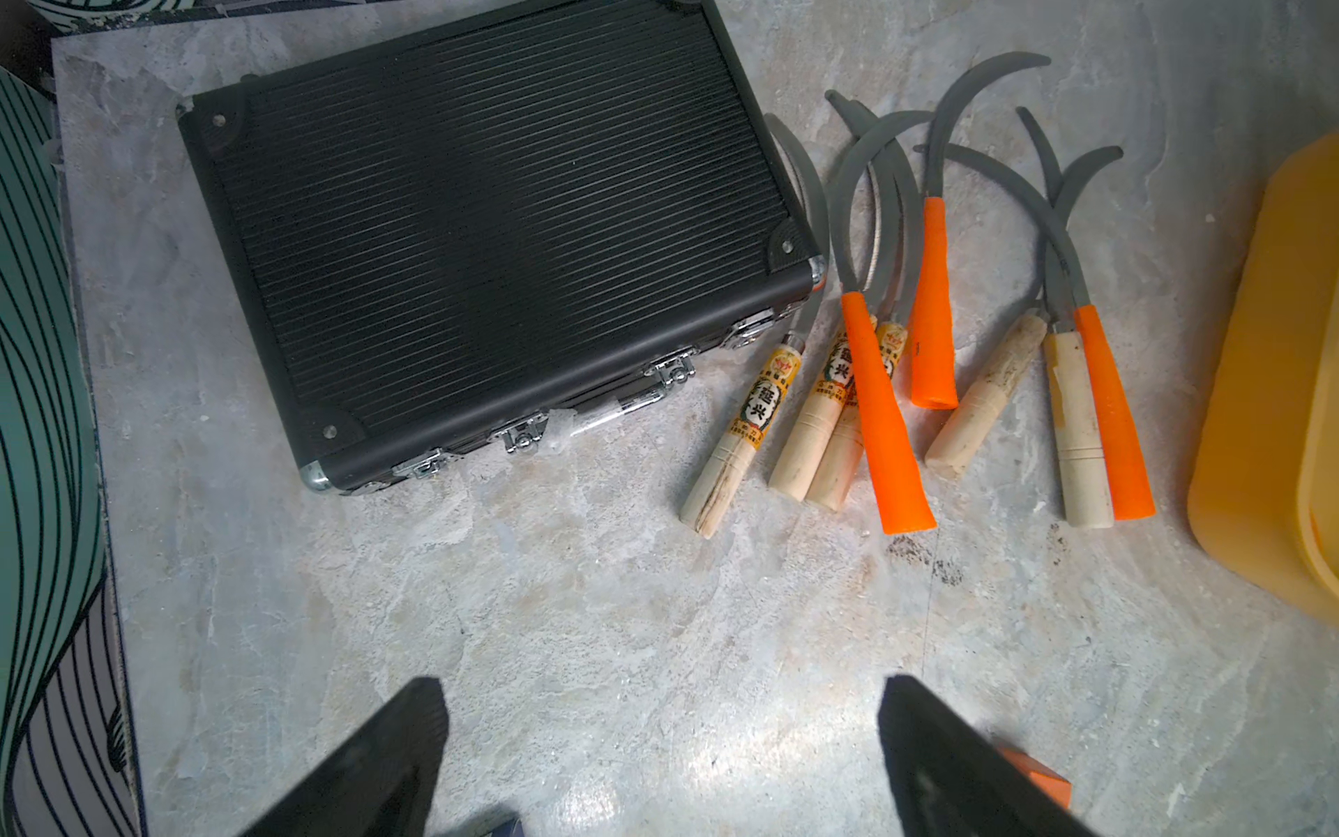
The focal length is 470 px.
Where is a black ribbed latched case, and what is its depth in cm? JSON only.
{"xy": [504, 207], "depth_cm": 25.1}
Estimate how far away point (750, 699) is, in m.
0.299
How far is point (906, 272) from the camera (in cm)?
33.3
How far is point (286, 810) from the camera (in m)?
0.062
